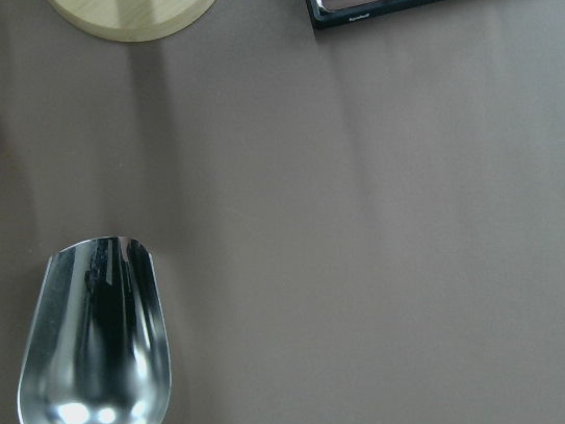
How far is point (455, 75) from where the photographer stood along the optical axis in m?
0.360

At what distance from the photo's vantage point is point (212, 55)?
0.361 m

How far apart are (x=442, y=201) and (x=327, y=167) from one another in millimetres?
91

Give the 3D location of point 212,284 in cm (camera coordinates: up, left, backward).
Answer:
(-5.3, 5.1, -35.5)

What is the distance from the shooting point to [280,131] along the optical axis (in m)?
0.359

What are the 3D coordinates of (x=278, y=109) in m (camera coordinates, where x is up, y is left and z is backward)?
(0.076, 0.003, -0.359)

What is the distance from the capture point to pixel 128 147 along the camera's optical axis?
358mm

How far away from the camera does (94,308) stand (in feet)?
1.095

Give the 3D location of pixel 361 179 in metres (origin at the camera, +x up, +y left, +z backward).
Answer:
(0.024, -0.059, -0.358)

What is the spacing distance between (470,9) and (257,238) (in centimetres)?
23.9

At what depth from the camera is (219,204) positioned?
1.172 ft

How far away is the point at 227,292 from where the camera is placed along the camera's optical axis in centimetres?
35.5

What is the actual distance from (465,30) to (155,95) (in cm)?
24.0

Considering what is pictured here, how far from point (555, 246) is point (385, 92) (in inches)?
6.81

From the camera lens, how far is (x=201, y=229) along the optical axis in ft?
1.170

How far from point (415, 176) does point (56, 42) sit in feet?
0.936

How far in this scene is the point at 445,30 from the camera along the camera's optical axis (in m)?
0.362

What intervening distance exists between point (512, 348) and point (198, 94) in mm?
301
